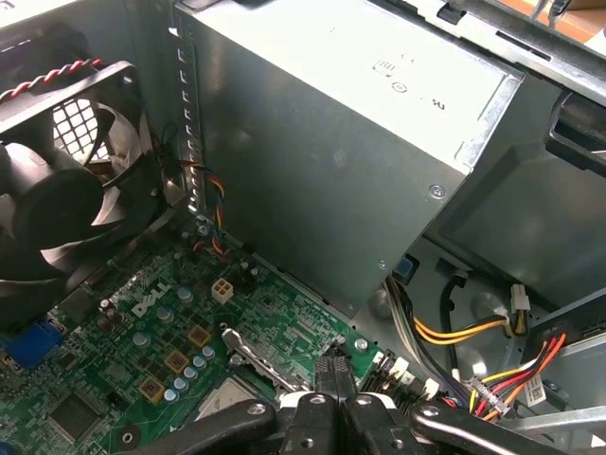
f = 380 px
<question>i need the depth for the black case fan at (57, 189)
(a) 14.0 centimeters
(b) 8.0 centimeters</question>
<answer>a</answer>
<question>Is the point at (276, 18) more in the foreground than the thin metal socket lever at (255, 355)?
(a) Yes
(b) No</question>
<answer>a</answer>
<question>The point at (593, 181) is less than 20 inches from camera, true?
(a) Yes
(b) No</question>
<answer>a</answer>
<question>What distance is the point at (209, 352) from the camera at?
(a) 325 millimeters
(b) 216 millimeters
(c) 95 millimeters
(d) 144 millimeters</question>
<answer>b</answer>
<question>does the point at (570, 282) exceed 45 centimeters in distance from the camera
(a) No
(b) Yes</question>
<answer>a</answer>
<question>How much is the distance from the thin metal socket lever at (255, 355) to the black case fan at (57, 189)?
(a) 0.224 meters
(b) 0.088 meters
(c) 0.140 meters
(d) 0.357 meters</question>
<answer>c</answer>
